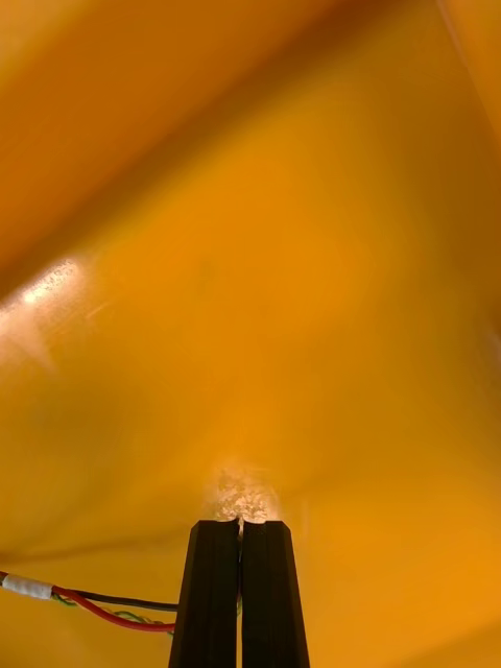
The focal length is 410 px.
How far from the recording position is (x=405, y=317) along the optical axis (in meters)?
0.128

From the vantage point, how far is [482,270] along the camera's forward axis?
0.405 feet

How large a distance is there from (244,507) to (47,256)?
0.359ft

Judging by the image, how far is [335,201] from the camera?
11.7 centimetres

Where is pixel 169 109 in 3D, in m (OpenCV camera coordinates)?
(-0.018, -0.056, 0.101)

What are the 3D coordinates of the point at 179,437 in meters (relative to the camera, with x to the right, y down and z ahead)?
(-0.022, 0.036, 0.142)

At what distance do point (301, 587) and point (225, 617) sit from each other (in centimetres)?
10.4

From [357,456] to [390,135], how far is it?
0.103 meters

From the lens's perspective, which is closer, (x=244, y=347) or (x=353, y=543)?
(x=244, y=347)

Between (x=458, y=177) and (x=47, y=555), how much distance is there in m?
0.195

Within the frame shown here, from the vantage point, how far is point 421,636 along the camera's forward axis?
17.4cm

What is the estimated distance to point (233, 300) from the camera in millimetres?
127

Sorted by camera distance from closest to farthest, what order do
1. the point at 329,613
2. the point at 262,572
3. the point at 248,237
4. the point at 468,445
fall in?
the point at 262,572 → the point at 248,237 → the point at 468,445 → the point at 329,613

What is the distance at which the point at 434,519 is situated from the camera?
0.154m

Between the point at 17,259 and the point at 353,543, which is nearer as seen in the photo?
the point at 17,259

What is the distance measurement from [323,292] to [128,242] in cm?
6.0

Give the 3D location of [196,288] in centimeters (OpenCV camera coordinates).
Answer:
(-1.4, -1.4, 12.5)

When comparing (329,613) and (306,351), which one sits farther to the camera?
(329,613)

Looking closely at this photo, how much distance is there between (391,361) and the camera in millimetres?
133

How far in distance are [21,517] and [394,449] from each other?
139mm

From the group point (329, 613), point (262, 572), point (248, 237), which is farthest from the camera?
point (329, 613)

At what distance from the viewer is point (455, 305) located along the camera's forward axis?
0.127 m

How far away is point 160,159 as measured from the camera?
4.46 inches
